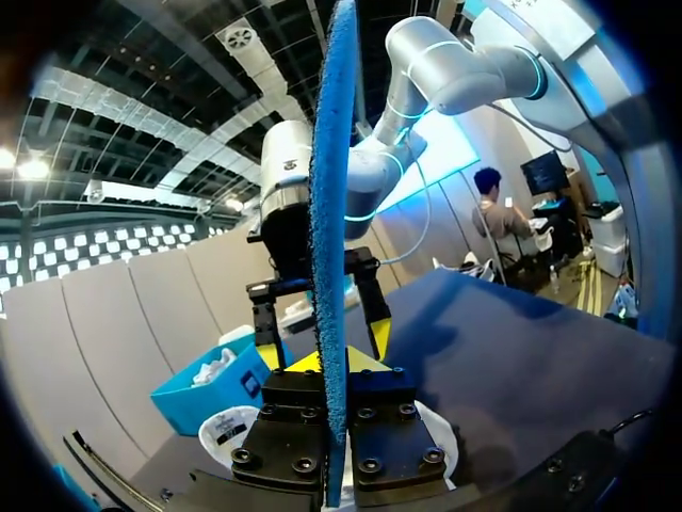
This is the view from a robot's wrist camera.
From the camera's point of view, is the spot at x=517, y=197 or the insole @ x=334, y=213 farther away? -> The spot at x=517, y=197
From the camera's point of view, is the spot at x=482, y=132 or the spot at x=301, y=188 farther away? -> The spot at x=482, y=132
From the camera's point of view, is the spot at x=434, y=356 or the spot at x=216, y=272 farther away? -> The spot at x=216, y=272
From the camera's point of view, is the spot at x=480, y=406 or the spot at x=402, y=195 farther away? -> The spot at x=402, y=195
Distance from the insole @ x=334, y=213 to the spot at x=517, y=197? -> 2618 millimetres
